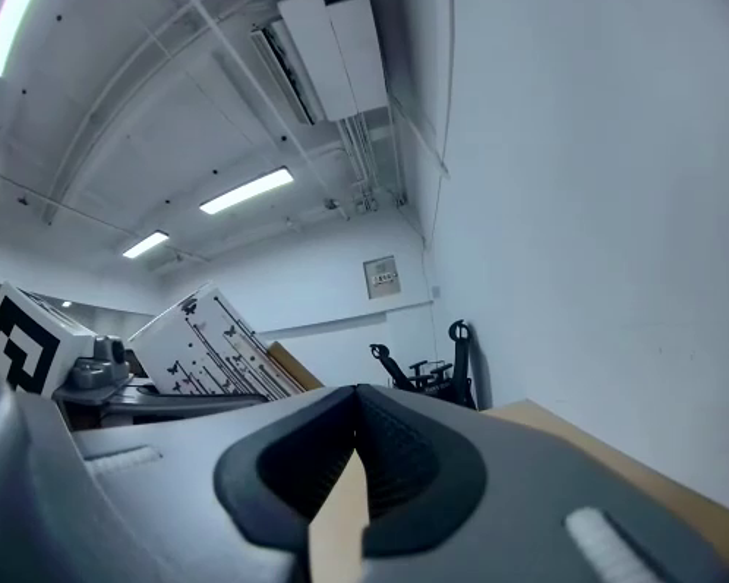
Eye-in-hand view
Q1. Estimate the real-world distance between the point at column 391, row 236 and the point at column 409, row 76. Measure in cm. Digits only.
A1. 195.9

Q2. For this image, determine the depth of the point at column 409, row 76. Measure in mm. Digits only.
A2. 1261

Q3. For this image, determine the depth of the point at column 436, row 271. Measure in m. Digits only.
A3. 2.478

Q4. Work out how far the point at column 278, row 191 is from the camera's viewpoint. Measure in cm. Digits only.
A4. 268.8

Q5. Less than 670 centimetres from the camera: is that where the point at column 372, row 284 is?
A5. Yes

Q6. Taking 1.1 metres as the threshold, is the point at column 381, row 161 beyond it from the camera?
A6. Yes

